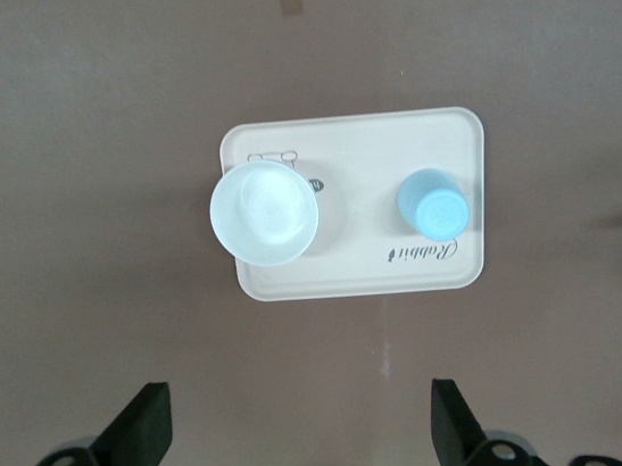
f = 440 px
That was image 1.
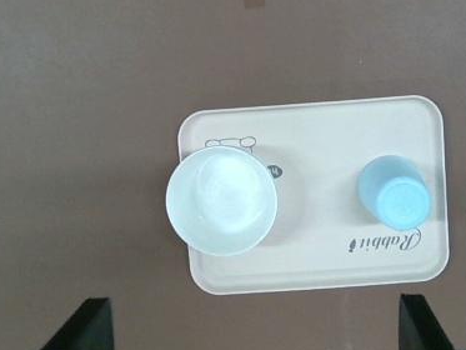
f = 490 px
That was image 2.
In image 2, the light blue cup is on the right.
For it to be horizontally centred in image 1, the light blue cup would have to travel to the left.
